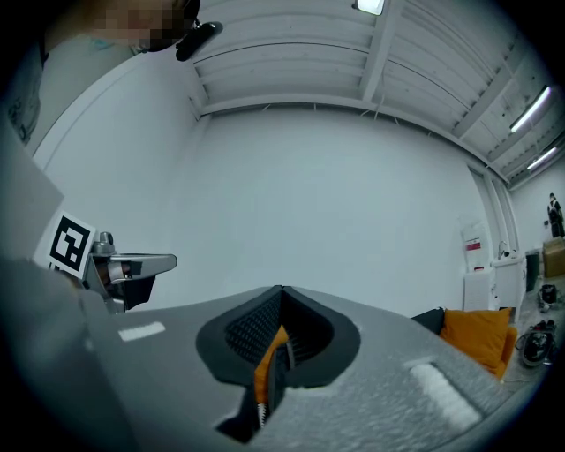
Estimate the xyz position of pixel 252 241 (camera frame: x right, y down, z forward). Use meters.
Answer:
(-0.194, 0.110, 0.839)

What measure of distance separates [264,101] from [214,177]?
3.134 feet

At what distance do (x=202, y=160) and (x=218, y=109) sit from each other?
683 mm

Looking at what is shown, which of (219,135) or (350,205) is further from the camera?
(219,135)

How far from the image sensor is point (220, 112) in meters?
1.245

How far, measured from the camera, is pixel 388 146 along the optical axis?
990 mm

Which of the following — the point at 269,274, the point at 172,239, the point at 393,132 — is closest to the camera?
the point at 269,274

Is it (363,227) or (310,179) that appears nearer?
(363,227)

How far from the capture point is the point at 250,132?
3.687 feet

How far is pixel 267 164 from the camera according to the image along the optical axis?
997mm

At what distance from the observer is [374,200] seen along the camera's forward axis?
0.853m

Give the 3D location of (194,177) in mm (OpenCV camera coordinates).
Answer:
(-787, -421, 1027)

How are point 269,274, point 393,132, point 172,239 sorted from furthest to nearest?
point 393,132, point 172,239, point 269,274

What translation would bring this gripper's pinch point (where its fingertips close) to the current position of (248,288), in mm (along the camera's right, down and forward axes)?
(-205, 338, 650)

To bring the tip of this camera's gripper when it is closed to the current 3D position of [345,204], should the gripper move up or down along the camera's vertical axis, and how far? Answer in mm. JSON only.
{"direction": "up", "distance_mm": 190}

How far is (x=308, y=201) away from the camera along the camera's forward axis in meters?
0.887

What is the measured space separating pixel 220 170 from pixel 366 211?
46.37 inches

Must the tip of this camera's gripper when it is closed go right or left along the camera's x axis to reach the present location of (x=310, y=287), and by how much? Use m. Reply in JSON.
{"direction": "right", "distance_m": 0.166}

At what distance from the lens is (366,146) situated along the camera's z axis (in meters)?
1.000

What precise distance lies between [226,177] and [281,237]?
2.139 feet

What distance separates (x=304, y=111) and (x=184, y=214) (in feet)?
5.070

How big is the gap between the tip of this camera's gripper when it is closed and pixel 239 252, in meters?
0.778

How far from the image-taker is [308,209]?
87.1 cm

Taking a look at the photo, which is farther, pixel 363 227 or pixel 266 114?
pixel 266 114

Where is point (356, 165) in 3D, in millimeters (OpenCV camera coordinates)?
(586, -473, 946)

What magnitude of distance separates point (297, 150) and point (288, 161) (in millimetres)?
146

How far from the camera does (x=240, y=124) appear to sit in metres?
1.180
